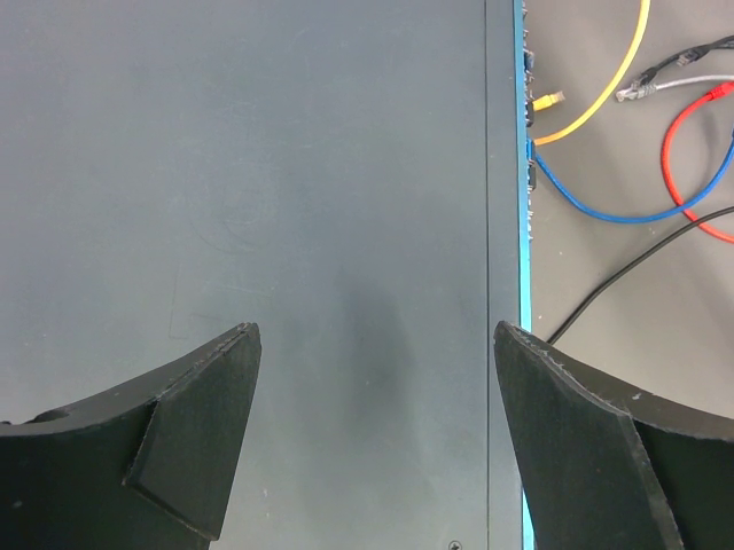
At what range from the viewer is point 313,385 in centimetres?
20.8

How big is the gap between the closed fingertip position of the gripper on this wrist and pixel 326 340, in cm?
6.8

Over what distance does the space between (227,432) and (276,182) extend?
0.462ft

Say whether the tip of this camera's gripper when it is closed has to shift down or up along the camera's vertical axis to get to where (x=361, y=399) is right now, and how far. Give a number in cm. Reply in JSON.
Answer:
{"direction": "down", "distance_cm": 3.8}

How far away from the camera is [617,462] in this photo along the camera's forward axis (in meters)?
0.073

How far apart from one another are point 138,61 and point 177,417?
0.743 feet

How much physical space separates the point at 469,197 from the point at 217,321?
0.450ft

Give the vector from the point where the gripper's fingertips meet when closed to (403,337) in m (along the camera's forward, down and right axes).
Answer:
(0.063, 0.010, 0.013)

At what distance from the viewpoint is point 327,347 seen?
0.693ft

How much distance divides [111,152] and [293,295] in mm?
122

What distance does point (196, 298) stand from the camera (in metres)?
0.216

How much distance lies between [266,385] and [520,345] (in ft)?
0.421

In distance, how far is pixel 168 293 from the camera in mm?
216

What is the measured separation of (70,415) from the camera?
0.074 m

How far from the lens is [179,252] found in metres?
0.220

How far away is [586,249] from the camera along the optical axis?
0.521 meters

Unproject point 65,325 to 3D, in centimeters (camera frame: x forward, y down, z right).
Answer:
(21.3, 2.4, -14.8)

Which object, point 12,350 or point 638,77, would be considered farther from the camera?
point 638,77

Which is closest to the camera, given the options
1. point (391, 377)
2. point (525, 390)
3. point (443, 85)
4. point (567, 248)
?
point (525, 390)

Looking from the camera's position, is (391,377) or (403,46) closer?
(391,377)

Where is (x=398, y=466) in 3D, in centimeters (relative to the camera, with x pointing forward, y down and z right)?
(20.1, 8.6, 1.2)

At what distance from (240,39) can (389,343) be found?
0.594ft

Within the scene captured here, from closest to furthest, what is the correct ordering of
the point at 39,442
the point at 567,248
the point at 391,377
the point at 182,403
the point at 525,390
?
the point at 39,442
the point at 182,403
the point at 525,390
the point at 391,377
the point at 567,248

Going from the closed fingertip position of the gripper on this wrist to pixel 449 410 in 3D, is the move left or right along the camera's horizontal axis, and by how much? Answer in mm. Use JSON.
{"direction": "right", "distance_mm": 34}

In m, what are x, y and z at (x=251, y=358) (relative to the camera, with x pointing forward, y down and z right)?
(0.139, 0.026, -0.038)

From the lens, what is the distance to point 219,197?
225mm
